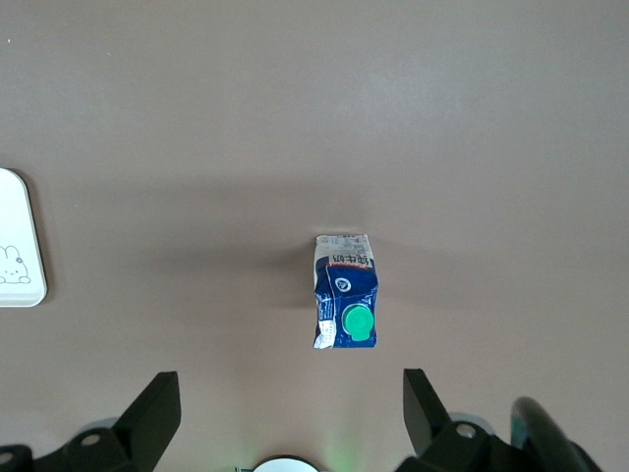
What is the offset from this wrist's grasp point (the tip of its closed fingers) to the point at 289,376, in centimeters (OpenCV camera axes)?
(-3.5, 17.1, 46.9)

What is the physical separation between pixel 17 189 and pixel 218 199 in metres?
0.302

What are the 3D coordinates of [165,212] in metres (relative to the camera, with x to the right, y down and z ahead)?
(-0.226, -0.037, 0.567)

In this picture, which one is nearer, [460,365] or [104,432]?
[104,432]

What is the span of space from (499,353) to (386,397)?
0.198 meters

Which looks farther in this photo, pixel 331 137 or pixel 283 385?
pixel 283 385

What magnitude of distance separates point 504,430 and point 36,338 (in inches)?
31.83

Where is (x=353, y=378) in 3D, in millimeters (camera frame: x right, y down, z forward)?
(61, 233, 630)

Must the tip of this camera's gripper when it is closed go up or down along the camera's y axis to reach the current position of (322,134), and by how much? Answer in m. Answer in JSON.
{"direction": "up", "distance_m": 0.203}

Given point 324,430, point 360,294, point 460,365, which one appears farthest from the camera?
point 324,430

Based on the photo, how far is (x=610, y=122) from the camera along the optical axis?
0.512m

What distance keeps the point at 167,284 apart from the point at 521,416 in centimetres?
56.8

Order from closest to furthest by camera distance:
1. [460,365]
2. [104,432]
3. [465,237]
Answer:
[104,432], [465,237], [460,365]

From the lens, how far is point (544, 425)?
0.103 meters

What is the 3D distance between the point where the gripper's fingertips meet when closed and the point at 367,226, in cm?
41.4

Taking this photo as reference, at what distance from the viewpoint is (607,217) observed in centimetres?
54.5

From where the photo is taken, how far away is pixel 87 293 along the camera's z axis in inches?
23.86

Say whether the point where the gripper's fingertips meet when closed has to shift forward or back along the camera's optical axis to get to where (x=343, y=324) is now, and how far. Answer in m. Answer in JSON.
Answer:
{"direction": "forward", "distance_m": 0.223}

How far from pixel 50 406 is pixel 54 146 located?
0.458 metres

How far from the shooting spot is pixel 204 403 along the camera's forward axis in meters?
0.653

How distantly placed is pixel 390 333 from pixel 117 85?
1.781 feet

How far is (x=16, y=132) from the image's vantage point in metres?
0.543

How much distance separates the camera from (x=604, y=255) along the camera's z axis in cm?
56.0

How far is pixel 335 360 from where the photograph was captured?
62.2cm

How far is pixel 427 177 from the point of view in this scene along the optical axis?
1.771 feet

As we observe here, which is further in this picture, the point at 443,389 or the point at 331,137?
the point at 443,389

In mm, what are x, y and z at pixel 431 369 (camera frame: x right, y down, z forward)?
(189, 215, 620)
